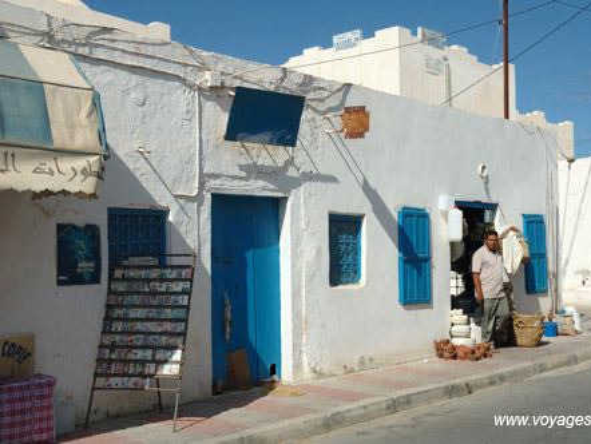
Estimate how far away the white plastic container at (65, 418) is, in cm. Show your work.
Endpoints: (66, 396), (66, 434)
Actual size: about 33.8 cm
Apparent size = 434 - 396 = 38 px
Focal length: about 710 px
Depth = focal length * actual size / apparent size = 710 * 33.8 / 38 = 631.5 cm
